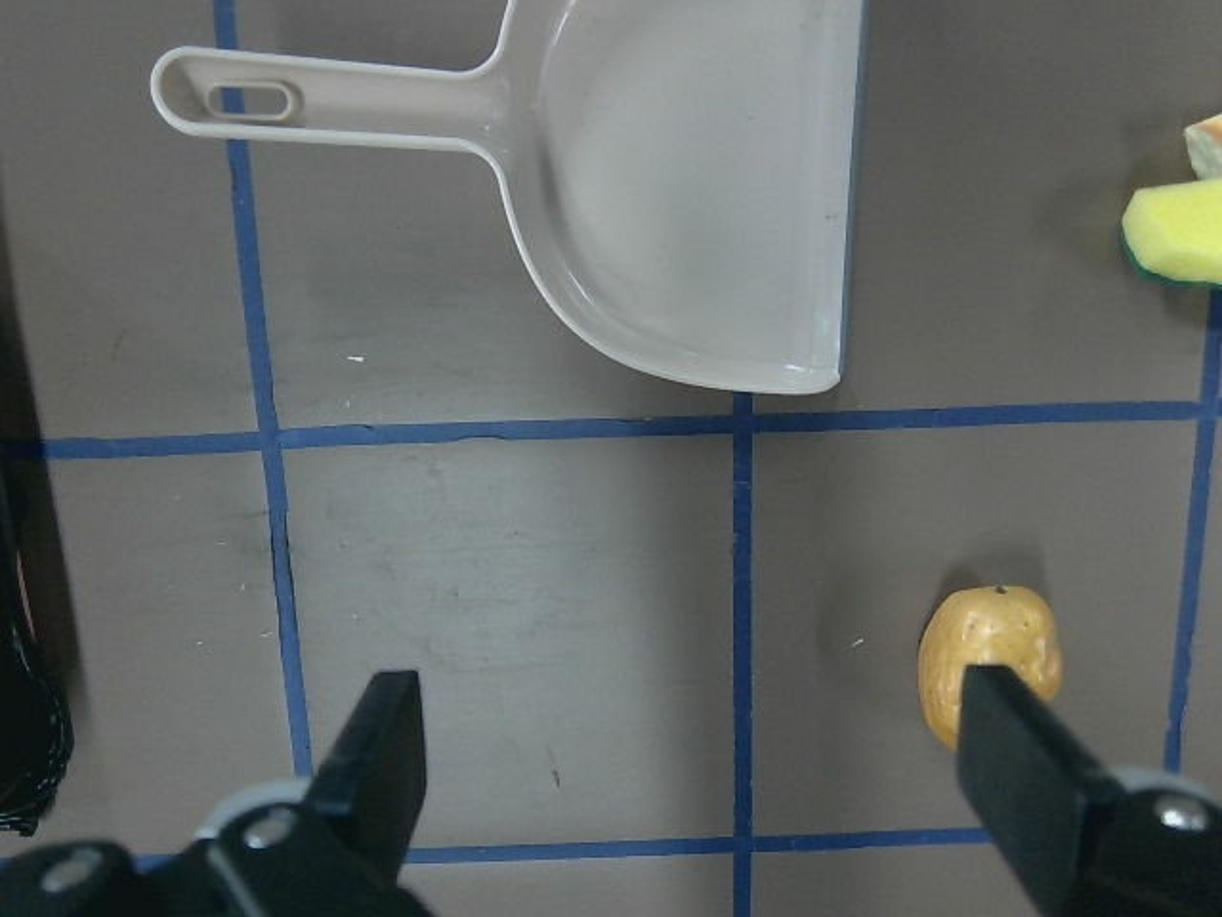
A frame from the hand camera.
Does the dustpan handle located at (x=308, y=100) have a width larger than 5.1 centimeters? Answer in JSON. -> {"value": false}
